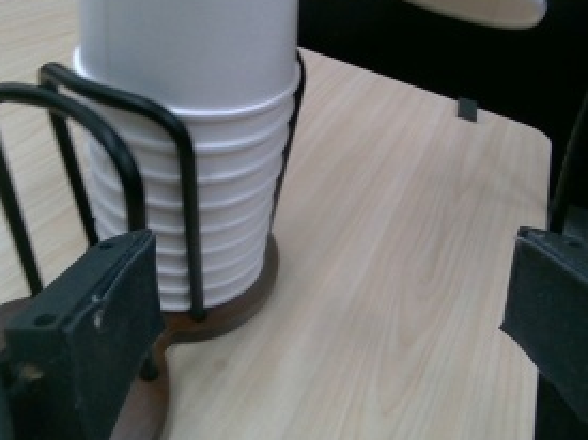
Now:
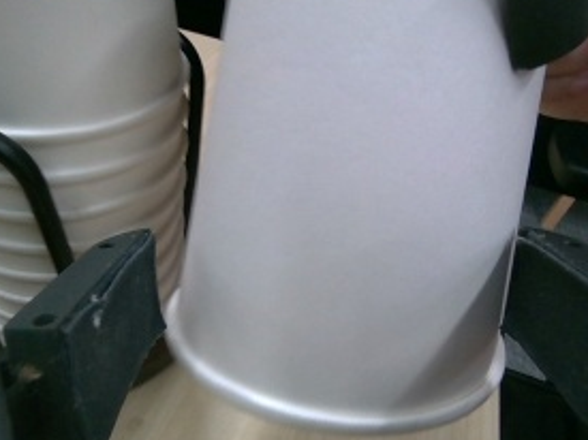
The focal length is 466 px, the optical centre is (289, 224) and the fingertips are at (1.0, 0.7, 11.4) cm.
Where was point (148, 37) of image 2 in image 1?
[281, 37]
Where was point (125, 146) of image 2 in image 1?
[251, 129]
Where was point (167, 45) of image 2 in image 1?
[290, 49]
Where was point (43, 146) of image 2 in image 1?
[196, 123]
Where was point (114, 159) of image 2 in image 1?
[242, 138]
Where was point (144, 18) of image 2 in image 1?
[281, 17]
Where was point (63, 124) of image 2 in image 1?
[212, 107]
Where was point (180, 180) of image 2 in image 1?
[278, 163]
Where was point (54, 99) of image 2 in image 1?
[210, 86]
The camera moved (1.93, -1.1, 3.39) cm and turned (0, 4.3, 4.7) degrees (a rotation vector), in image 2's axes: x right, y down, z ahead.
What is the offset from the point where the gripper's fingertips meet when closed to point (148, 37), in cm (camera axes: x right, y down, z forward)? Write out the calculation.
Same point in image 1: (281, 37)
Lens distortion: small
With the camera's turn undone = (281, 37) rotated by (0, -4.3, -4.7) degrees = (231, 39)
Parallax in x = 231 − 148 = 83 px
Pixels from centre = 231 − 289 = -58 px
Depth = (focal length × move right − pixels from centre × move ahead) / parallax = (466 × 1.93 − (-58) × 3.39) / 83 = (899.38 − (-196.62)) / 83 = 1096 / 83 = 13.2 cm
Right of the camera = (x − centre x) × depth / focal length = (148 − 289) × 13.2 / 466 = -4.0 cm
Down from the camera = (y − centre y) × depth / focal length = (37 − 224) × 13.2 / 466 = -5.3 cm
From the fingertips = (right, down, depth) − fingertips = (-4.0, -5.3, 13.2) − (1.0, 0.7, 11.4) = (-5.0, -6.0, 1.8) cm
If I closed now, would that point be between the fingertips? no
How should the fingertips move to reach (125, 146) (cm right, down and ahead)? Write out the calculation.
Same point in image 1: (251, 129)
Lens distortion: small
With the camera's turn undone = (251, 129) rotated by (0, -4.3, -4.7) degrees = (208, 133)
Parallax in x = 208 − 125 = 83 px
Pixels from centre = 208 − 289 = -81 px
Depth = (focal length × move right − pixels from centre × move ahead) / parallax = (466 × 1.93 − (-81) × 3.39) / 83 = (899.38 − (-274.59)) / 83 = 1173.97 / 83 = 14.1 cm
Right of the camera = (x − centre x) × depth / focal length = (125 − 289) × 14.1 / 466 = -5.0 cm
Down from the camera = (y − centre y) × depth / focal length = (146 − 224) × 14.1 / 466 = -2.4 cm
From the fingertips = (right, down, depth) − fingertips = (-5.0, -2.4, 14.1) − (1.0, 0.7, 11.4) = (-6.0, -3.1, 2.7) cm
If I closed now, would that point be between the fingertips? no
